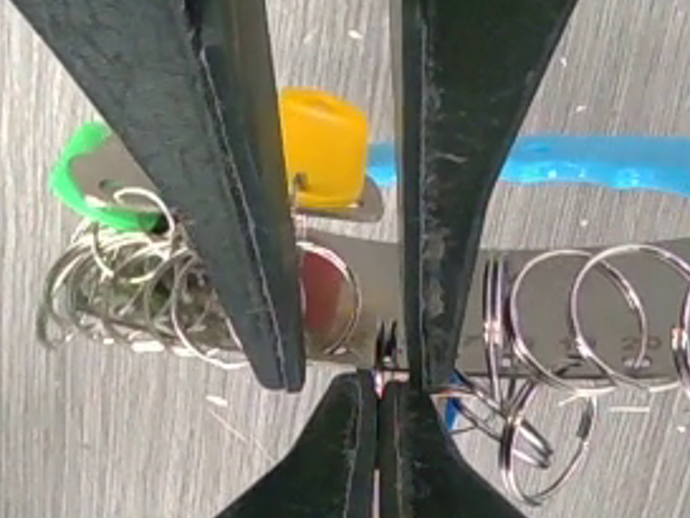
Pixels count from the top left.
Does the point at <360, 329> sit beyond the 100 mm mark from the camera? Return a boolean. true
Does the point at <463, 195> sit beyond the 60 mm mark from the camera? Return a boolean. true
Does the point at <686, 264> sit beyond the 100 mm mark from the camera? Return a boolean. true
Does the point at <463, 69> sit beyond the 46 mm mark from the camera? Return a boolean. true
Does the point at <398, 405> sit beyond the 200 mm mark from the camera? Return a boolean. false
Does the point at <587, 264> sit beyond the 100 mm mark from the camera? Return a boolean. true
